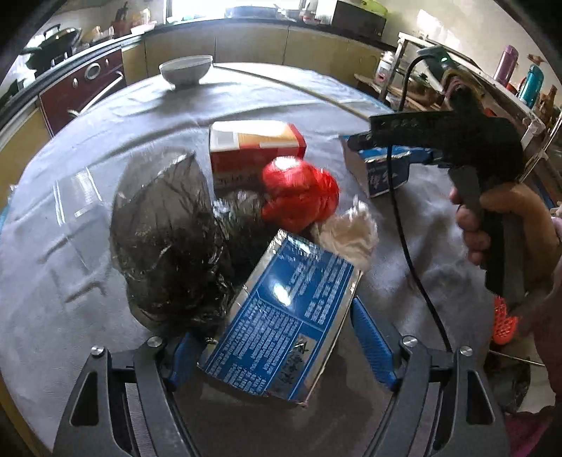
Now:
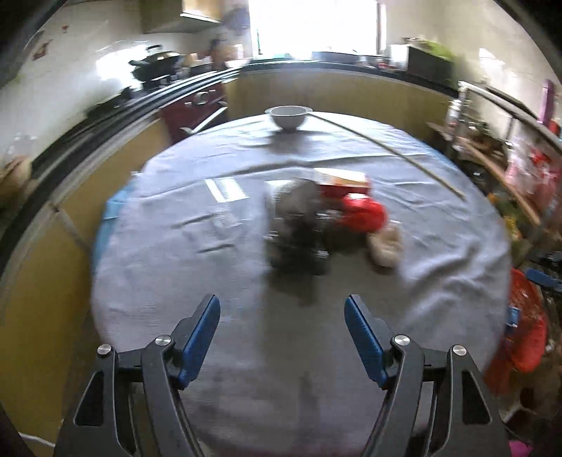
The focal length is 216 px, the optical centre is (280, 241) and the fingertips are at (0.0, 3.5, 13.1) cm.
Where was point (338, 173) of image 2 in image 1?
[249, 128]
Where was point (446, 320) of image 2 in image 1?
[438, 328]
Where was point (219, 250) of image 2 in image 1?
[85, 294]
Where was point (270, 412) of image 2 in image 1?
out of view
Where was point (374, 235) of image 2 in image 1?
[325, 229]
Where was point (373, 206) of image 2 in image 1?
[316, 179]
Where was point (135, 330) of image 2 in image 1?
out of view
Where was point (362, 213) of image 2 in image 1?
[300, 194]
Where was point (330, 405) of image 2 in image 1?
out of view
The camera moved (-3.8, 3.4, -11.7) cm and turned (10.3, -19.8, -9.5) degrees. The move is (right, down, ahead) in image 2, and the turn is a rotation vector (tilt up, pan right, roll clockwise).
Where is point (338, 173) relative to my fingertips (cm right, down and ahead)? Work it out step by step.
Same point in image 1: (249, 128)
Lens distortion: too large to triangulate
Depth by eye ~ 29.8 cm
Right of the camera ~ 8.5 cm
Down from the camera ~ -9.9 cm
From the fingertips = (right, down, depth) - fingertips = (8.5, -9.9, 29.8) - (0.0, 3.5, 13.1) = (8.5, -13.4, 16.7) cm
Between the fingers? no
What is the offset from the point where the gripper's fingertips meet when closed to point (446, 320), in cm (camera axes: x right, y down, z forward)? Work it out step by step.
Same point in image 1: (438, 328)
Lens distortion: too large to triangulate
Depth by eye ~ 18.7 cm
Right of the camera ~ 19.7 cm
Down from the camera ~ 9.3 cm
From the fingertips = (right, down, depth) - fingertips = (19.7, 9.3, 18.7) - (0.0, 3.5, 13.1) = (19.7, 5.8, 5.6) cm
Between the fingers? no
